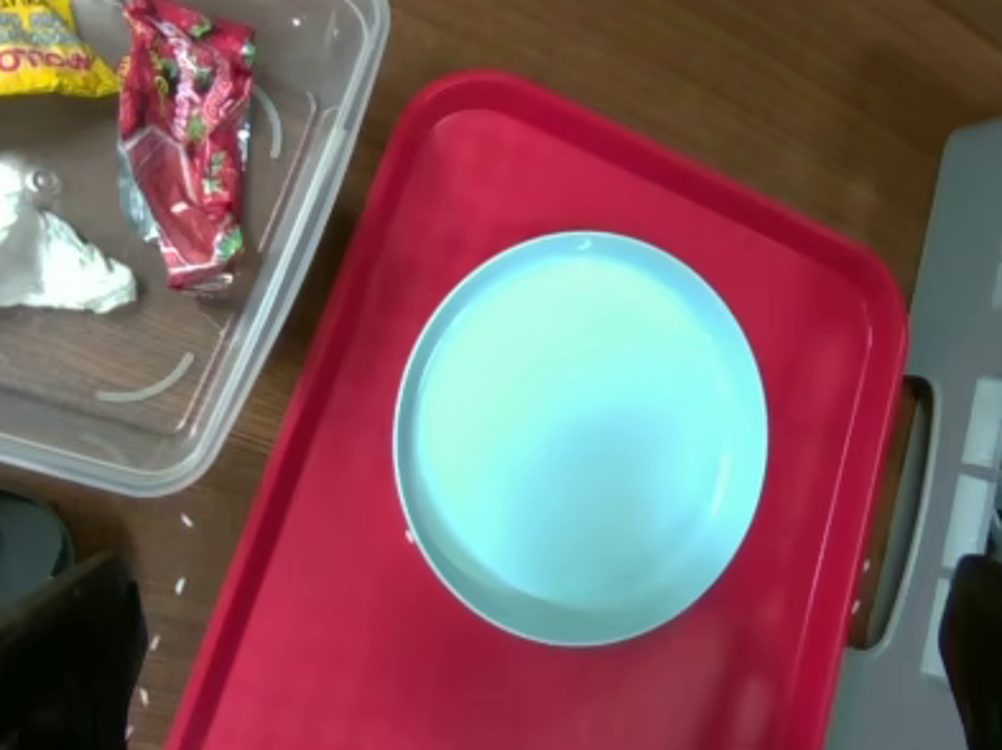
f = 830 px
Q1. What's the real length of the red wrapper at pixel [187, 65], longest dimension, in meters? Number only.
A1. 0.109

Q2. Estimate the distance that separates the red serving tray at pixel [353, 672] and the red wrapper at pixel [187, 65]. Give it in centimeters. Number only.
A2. 25.7

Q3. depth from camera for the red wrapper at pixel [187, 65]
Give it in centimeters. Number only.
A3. 32.9

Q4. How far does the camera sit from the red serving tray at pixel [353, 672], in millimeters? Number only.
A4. 344

